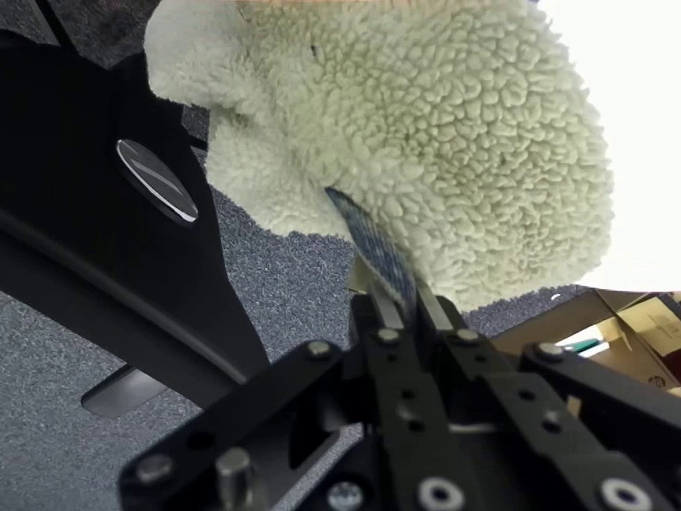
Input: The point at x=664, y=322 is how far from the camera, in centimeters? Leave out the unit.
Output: 187.3
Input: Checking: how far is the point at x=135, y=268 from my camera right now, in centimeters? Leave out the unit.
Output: 36.6
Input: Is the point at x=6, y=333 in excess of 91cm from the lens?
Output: yes
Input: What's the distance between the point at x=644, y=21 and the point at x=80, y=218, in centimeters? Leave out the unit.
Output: 58.4
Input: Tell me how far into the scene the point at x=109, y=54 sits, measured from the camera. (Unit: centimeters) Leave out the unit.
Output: 110.2
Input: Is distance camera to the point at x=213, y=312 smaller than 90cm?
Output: yes
